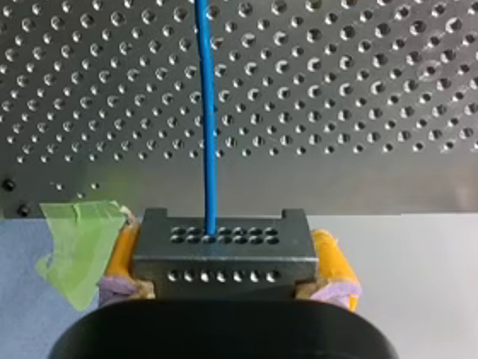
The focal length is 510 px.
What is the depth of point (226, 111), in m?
0.36
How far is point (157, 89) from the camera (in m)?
0.35
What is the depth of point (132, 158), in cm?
39.8
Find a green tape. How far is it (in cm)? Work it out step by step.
Position in the image: (84, 223)
Opposite edges: (74, 306), (83, 204)
Span in the image = √((83 - 74)² + (306 - 204)²) = 102 px
Physical span ≈ 8.5 cm
Depth = focal length × physical span / span in the image = 510 × 8.5 / 102 = 42.5 cm
